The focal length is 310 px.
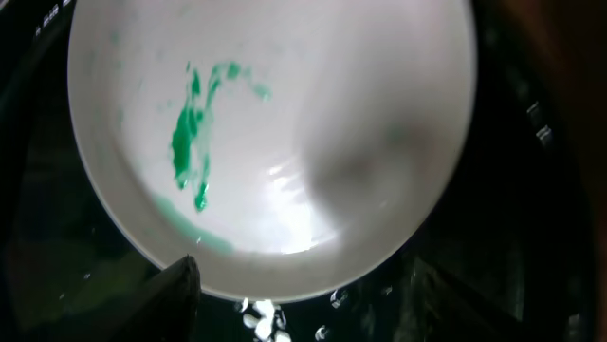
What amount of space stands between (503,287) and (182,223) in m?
0.156

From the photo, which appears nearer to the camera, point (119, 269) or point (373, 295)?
point (373, 295)

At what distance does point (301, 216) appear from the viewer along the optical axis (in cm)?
15.0

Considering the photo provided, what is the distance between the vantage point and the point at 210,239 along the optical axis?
0.538ft

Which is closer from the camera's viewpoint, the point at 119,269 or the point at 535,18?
the point at 535,18

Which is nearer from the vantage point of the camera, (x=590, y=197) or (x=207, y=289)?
(x=590, y=197)

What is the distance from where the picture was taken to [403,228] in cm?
13.7

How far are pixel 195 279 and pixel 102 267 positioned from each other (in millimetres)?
131

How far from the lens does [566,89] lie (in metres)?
0.121

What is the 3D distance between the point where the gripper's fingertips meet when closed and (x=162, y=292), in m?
0.040

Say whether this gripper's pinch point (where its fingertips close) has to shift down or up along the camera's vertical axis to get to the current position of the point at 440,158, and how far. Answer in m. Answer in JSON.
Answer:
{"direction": "up", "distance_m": 0.040}

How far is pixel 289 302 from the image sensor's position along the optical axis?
0.153 metres

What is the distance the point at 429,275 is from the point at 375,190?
0.061 meters

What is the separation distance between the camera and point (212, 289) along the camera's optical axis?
6.48 inches

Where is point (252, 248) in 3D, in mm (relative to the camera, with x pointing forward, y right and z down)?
(158, -25, 40)

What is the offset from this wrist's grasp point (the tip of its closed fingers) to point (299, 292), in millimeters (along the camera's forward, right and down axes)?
(57, -1, 25)

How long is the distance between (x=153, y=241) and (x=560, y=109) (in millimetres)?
204

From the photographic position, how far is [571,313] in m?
0.123

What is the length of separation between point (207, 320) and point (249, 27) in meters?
0.153

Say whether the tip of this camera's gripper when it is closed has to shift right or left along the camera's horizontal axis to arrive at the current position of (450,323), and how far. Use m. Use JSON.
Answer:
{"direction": "right", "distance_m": 0.035}

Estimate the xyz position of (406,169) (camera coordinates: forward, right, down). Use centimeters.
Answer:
(13.5, 4.6, 0.0)

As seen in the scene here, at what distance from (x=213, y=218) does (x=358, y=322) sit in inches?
3.48

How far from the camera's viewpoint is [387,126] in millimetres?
135

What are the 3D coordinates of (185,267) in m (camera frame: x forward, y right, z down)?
(0.086, -0.032, 0.027)

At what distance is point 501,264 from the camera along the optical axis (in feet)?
0.421
